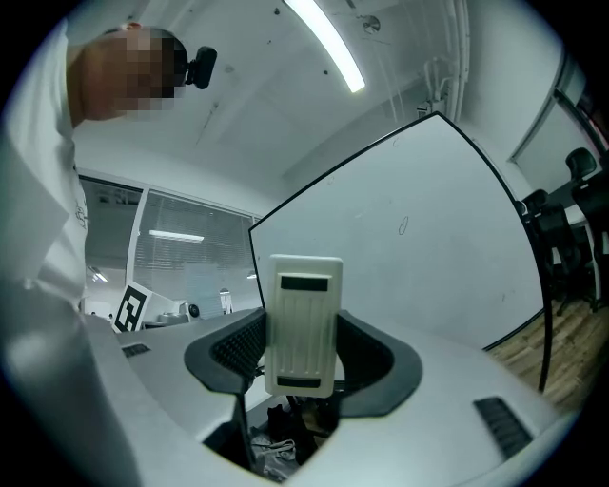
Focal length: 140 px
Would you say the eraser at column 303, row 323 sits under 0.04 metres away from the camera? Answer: no
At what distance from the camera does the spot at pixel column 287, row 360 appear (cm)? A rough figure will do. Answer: 8 centimetres
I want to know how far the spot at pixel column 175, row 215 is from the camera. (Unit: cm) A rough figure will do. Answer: 108 centimetres
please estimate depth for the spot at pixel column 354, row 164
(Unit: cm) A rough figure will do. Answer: 56 centimetres
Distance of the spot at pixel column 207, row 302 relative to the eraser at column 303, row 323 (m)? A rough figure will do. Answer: 1.37 metres
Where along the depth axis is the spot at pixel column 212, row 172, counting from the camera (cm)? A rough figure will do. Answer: 159 centimetres
